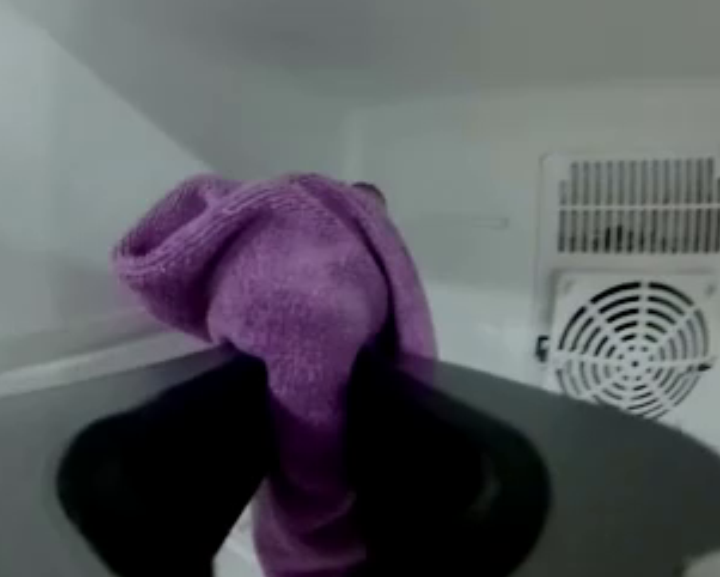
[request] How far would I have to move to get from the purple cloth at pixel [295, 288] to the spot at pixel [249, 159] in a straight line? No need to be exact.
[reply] 92 millimeters.
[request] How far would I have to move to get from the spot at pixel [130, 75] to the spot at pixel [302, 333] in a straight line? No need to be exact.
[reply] 100 millimeters.
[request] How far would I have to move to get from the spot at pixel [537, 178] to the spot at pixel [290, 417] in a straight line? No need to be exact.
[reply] 162 millimeters.
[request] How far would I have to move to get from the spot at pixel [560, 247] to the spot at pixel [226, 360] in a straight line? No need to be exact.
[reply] 170 millimeters.
